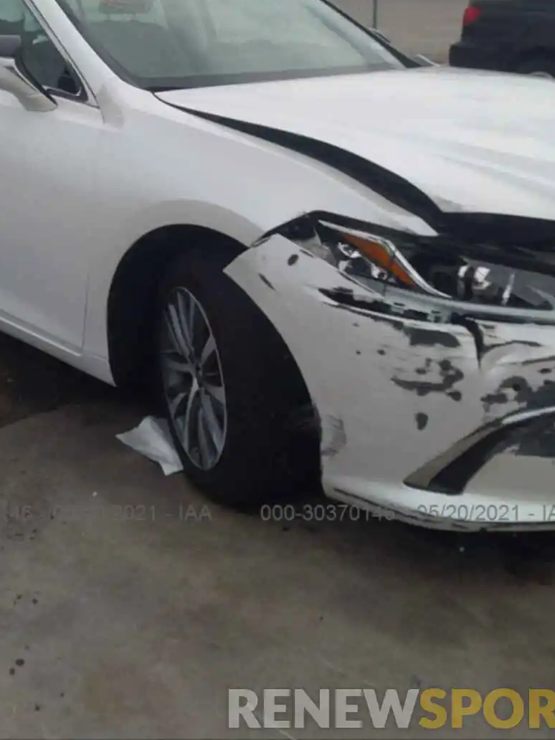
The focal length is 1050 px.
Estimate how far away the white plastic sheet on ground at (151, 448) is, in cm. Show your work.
Edge pixels: (128, 430), (182, 471)
Real span: about 21.4 cm
Apparent span = sqrt((182 - 128)^2 + (471 - 430)^2) = 68 px
Depth = focal length * real span / apparent span = 1050 * 21.4 / 68 = 330.4 cm
